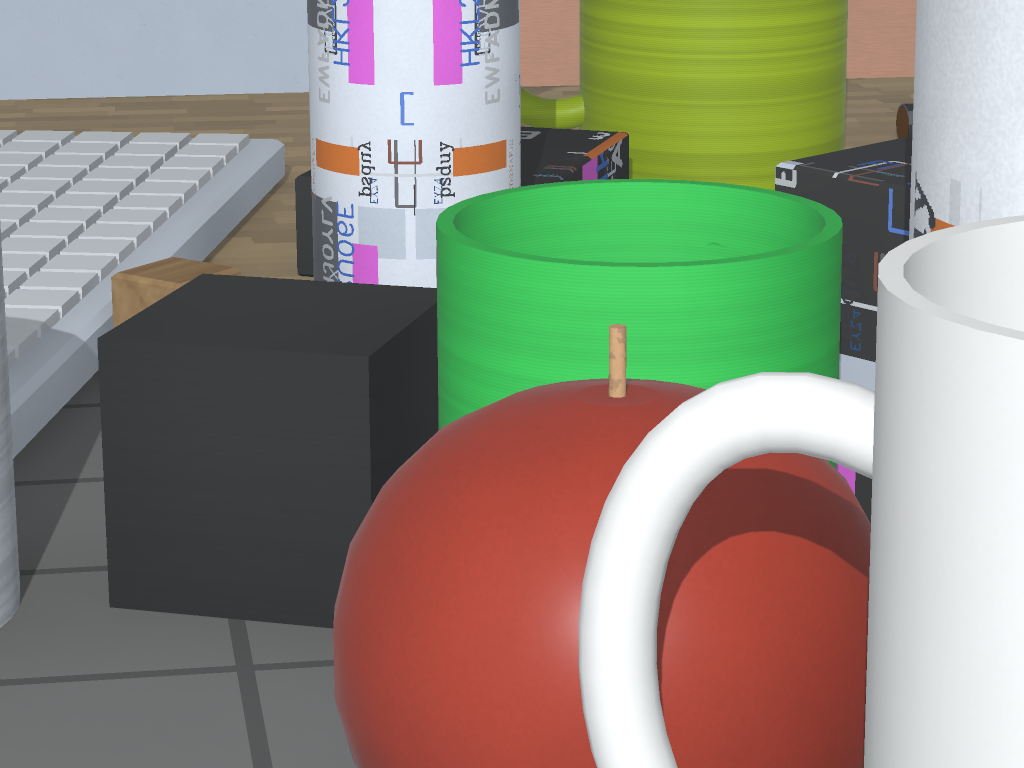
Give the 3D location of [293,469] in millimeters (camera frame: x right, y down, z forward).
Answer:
(-40, 16, 541)

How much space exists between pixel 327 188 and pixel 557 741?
35.5cm

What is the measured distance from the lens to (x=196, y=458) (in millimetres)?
546

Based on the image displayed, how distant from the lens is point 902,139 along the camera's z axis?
61.6 centimetres

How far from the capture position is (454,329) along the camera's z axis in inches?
20.11

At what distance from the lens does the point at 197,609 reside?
1.818 ft

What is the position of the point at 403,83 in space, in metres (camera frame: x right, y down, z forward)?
(-0.026, -0.073, 0.710)

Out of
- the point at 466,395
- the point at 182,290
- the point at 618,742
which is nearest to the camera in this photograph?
the point at 618,742

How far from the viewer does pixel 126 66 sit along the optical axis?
4096mm

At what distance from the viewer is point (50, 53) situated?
4105 millimetres

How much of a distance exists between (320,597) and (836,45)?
414 mm

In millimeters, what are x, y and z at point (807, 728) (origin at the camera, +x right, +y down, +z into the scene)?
(40, 47, 398)

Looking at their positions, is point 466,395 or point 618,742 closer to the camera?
point 618,742

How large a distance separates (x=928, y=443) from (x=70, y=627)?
256 millimetres

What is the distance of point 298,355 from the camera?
53.5 cm

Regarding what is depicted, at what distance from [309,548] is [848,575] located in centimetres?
16.3

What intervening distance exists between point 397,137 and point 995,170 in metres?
0.302

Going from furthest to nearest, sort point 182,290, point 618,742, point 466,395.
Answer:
1. point 182,290
2. point 466,395
3. point 618,742

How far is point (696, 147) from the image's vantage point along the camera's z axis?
2.943 ft

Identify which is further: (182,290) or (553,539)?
(182,290)

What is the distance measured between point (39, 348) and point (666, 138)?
271 millimetres

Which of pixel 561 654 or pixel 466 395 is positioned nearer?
pixel 561 654

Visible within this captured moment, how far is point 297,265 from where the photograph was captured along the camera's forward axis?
822 millimetres
